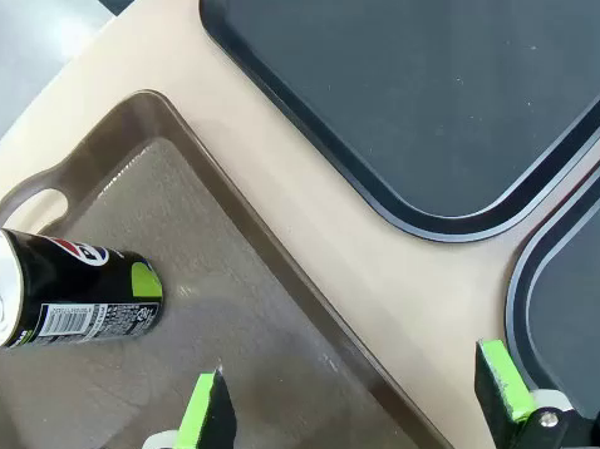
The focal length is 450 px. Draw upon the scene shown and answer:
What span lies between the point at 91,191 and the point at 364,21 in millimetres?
208

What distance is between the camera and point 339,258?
0.247 meters

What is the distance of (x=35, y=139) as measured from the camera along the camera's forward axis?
0.308 m

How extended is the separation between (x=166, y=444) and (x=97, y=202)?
8.73 inches

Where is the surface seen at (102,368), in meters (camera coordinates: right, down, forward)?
(-0.130, 0.092, 0.267)

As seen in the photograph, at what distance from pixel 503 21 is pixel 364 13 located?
8.7 centimetres

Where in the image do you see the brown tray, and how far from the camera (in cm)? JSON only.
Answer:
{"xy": [173, 203], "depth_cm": 26.8}

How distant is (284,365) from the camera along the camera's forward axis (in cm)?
24.2

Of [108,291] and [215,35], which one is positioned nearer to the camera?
[108,291]

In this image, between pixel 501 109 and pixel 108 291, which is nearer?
pixel 108 291

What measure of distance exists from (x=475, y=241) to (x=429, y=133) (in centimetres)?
6.5

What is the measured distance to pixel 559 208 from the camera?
0.222 meters

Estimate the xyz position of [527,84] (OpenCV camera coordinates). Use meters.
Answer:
(0.132, -0.083, 0.233)

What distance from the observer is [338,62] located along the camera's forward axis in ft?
0.850

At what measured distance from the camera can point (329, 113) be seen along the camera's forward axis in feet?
0.840

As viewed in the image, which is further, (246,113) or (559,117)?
(246,113)

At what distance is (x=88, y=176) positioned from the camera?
0.281 meters

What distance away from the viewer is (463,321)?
228 mm
